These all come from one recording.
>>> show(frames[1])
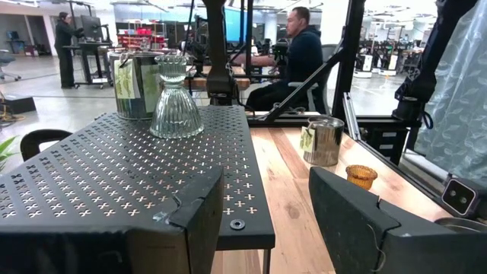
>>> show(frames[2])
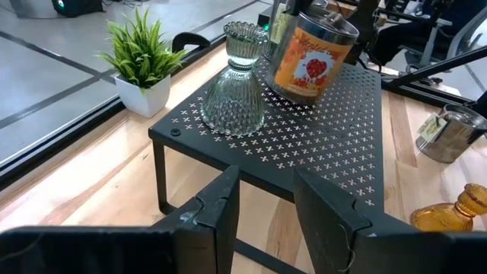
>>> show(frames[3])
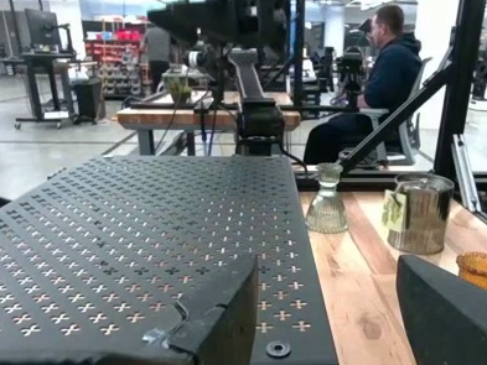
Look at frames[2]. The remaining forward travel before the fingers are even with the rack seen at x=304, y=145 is 13.7 centimeters.
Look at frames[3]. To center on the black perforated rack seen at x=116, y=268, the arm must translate left.
